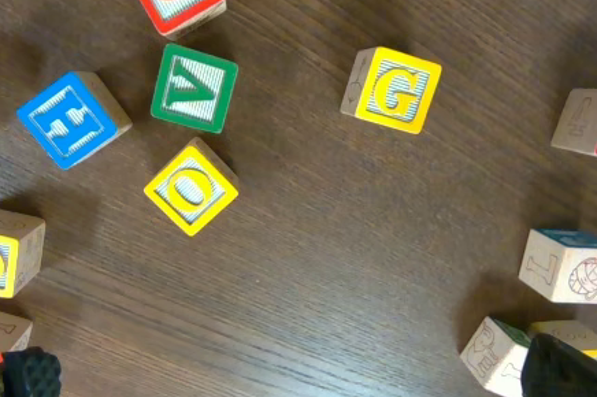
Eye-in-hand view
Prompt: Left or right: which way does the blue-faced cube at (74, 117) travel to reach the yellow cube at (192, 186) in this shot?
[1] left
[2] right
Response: 2

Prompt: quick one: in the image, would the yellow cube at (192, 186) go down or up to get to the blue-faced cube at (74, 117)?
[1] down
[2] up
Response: 2

